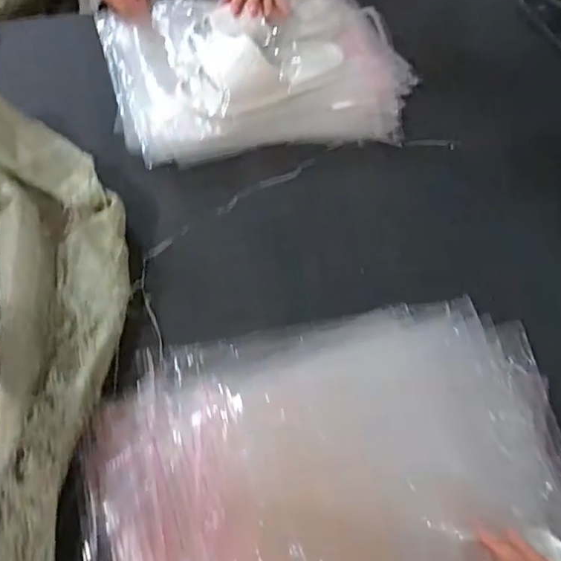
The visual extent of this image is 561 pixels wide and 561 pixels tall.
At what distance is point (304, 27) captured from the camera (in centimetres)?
82.7

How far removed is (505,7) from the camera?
38.56 inches

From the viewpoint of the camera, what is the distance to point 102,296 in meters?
0.642

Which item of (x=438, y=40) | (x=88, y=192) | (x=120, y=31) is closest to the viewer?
(x=88, y=192)

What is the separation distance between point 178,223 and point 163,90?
21.3cm

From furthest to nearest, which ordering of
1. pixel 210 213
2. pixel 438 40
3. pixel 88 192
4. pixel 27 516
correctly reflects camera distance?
1. pixel 438 40
2. pixel 210 213
3. pixel 88 192
4. pixel 27 516

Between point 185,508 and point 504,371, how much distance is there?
387 mm

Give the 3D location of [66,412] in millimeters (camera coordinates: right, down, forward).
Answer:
(-230, 136, 579)

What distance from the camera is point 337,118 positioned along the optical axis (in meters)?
0.796

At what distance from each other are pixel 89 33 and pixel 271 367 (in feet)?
2.067

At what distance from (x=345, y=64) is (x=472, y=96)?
394mm

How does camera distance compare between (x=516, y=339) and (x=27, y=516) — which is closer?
(x=27, y=516)

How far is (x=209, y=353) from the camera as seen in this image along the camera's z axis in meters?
0.624

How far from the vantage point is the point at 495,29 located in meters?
1.005

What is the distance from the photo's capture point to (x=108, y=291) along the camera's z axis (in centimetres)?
64.6

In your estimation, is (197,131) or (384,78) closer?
(197,131)

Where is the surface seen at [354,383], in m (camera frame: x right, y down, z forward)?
(0.085, 0.114, 0.652)

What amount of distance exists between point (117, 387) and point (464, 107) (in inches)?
34.88

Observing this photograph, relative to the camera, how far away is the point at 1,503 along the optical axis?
0.553 m

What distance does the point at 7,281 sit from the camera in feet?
2.010

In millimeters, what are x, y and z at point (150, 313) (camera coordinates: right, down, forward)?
(-166, 38, 672)

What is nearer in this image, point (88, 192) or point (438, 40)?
point (88, 192)

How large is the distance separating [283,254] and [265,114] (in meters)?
0.218
